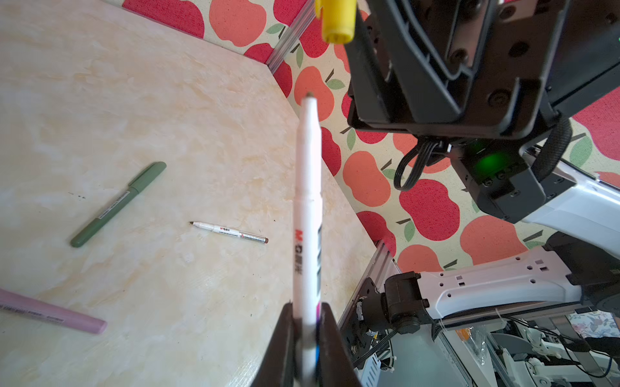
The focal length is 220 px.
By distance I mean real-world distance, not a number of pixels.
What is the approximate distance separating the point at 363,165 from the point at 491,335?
1.073 meters

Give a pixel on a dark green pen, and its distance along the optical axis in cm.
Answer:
(117, 204), 25.8 cm

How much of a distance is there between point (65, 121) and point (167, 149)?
0.367ft

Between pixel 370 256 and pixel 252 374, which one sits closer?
pixel 252 374

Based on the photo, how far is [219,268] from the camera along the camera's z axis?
314 mm

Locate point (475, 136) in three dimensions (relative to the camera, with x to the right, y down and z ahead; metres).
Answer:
(0.086, -0.025, 0.110)

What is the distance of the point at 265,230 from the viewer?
0.407m

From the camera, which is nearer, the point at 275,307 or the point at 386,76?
the point at 386,76

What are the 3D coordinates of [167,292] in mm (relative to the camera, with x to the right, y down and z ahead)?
(-163, 116, 258)

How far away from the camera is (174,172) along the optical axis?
337 mm

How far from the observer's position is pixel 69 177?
245 mm

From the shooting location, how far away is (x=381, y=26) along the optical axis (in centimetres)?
8.0

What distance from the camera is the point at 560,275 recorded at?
30.2cm

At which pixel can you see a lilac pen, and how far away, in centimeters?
(50,311), 18.6 centimeters

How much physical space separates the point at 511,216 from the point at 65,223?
44.0 cm

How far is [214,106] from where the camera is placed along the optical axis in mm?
473

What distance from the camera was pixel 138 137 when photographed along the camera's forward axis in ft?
1.059

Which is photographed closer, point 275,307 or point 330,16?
point 330,16

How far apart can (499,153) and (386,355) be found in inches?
18.07

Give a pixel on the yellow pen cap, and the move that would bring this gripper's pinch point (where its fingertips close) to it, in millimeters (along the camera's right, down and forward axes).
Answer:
(336, 20), offset (11, -103, -22)
